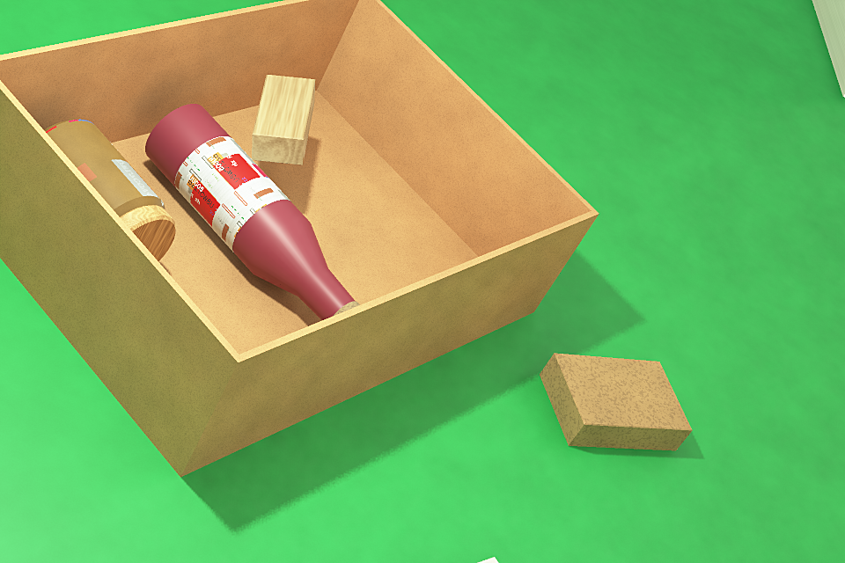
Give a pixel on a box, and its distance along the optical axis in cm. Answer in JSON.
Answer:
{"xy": [614, 403], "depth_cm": 125.5}

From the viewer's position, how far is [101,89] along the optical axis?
1202mm

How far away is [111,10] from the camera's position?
139.7 centimetres

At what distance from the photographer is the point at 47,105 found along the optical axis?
116.9 cm

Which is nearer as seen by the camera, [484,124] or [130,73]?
[130,73]

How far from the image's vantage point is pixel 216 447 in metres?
1.063

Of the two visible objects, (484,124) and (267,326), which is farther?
(484,124)

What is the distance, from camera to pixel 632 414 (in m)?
1.254

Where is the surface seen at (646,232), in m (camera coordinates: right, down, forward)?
(0.215, -0.047, 1.500)

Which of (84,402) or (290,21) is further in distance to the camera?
(290,21)

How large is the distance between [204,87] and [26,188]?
0.255m

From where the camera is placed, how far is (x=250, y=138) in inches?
52.93

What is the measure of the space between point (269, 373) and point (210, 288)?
181mm

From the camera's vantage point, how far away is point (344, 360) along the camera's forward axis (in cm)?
111.0

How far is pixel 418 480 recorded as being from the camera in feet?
3.759

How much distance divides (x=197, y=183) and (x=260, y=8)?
0.165 meters

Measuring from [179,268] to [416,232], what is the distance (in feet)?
0.786

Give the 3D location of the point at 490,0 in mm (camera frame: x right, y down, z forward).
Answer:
(74, -305, 1694)
